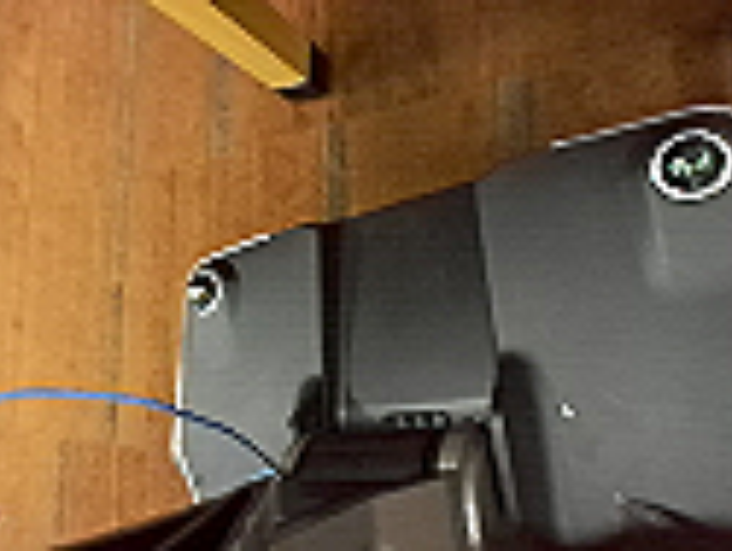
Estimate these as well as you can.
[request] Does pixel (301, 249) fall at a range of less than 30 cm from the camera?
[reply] nope
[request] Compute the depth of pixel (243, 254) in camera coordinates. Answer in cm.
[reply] 67.2 cm
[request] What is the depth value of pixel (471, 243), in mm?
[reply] 529 mm
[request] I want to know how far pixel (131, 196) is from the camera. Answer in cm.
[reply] 127.0 cm
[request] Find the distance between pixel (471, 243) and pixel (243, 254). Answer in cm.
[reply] 29.8 cm
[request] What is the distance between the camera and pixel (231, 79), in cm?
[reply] 112.0 cm
